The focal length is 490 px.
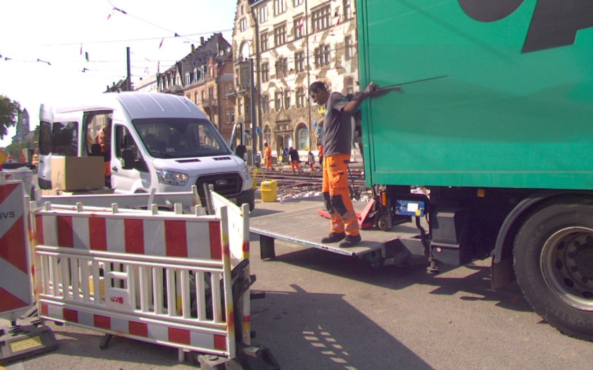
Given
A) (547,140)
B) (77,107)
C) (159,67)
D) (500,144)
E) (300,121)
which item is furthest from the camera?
(300,121)

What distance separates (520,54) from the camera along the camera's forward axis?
11.5ft

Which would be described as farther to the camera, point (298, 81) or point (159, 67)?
point (298, 81)

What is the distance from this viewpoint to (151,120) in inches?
374

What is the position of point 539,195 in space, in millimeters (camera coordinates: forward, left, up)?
(3524, -1785, -76)

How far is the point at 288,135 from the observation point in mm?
54055

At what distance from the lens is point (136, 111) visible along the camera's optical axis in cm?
958

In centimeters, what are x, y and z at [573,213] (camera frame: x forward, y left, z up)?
(337, -195, -20)

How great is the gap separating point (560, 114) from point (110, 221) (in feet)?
15.0

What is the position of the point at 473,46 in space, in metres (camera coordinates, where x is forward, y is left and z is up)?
(3.86, -1.44, 1.10)

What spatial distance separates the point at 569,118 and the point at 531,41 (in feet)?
2.07

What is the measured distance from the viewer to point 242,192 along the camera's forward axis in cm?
899

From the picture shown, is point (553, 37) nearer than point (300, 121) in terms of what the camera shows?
Yes

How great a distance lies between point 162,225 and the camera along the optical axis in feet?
17.5

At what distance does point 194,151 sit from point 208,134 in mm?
826

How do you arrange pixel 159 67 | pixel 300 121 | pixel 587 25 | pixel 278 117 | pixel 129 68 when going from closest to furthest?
pixel 587 25, pixel 159 67, pixel 129 68, pixel 300 121, pixel 278 117

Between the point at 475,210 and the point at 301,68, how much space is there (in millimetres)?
48129

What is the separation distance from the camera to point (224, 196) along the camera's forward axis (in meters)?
8.93

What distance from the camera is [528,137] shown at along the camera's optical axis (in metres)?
3.55

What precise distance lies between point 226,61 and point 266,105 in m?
16.2

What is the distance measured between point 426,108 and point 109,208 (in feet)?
11.7

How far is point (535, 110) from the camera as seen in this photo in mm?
3495

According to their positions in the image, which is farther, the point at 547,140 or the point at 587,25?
the point at 547,140
